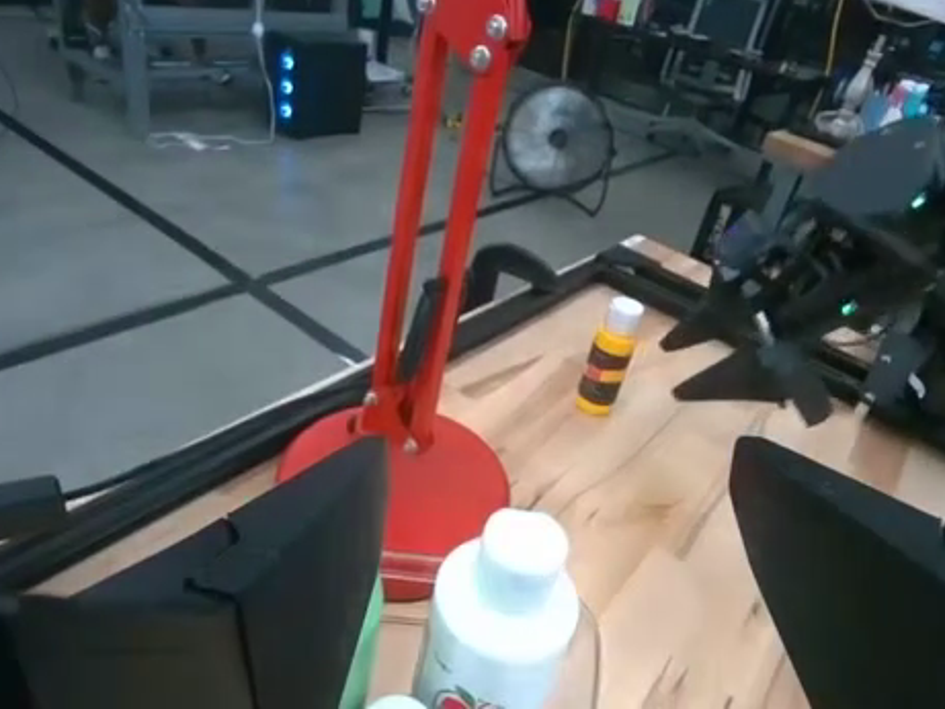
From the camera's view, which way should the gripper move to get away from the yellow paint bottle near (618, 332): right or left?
left

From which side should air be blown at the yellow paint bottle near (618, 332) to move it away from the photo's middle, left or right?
left

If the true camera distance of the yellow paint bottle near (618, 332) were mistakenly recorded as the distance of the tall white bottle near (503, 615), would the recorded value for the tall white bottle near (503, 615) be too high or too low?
too high

